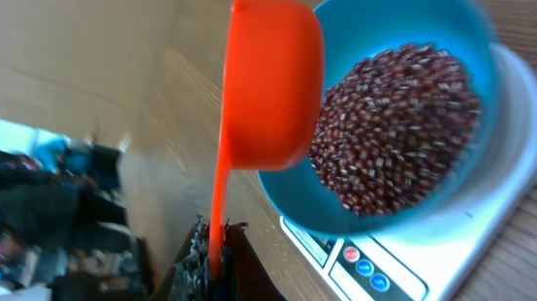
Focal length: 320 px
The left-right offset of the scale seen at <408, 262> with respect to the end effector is 13 cm to the right.
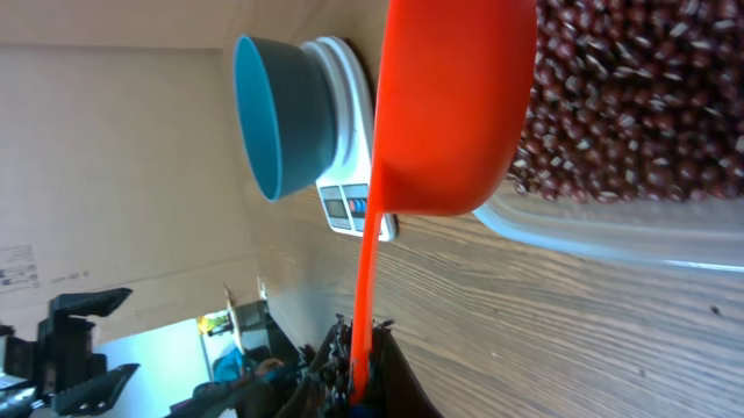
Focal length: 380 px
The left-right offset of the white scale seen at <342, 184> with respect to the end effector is 3 cm to the left.
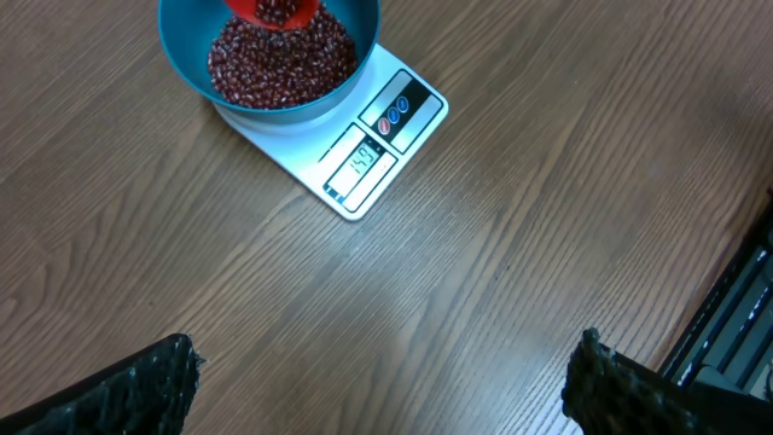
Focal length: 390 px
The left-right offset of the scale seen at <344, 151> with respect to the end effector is 4 cm to the left.
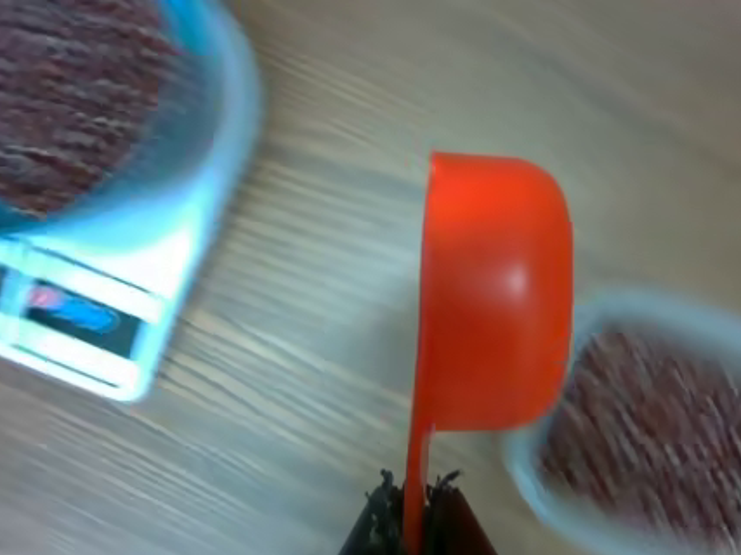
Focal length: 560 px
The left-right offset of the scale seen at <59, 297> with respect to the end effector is 20 cm to the left.
